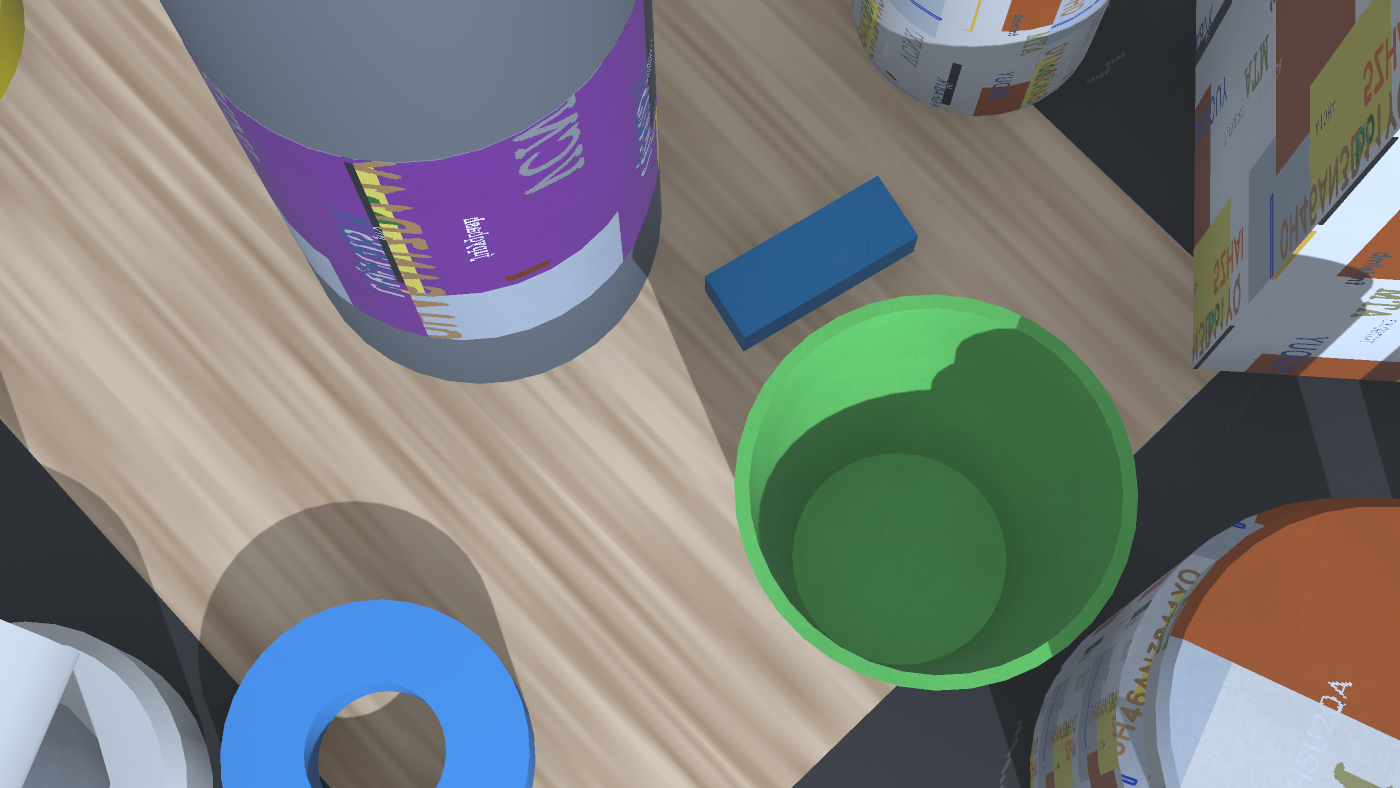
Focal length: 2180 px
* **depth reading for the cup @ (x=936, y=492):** 20.5 inches
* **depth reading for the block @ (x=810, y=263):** 20.7 inches
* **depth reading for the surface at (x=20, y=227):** 21.3 inches
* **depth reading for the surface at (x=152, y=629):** 20.4 inches
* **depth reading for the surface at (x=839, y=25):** 21.8 inches
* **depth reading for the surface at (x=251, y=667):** 19.5 inches
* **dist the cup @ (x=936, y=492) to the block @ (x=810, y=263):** 2.5 inches
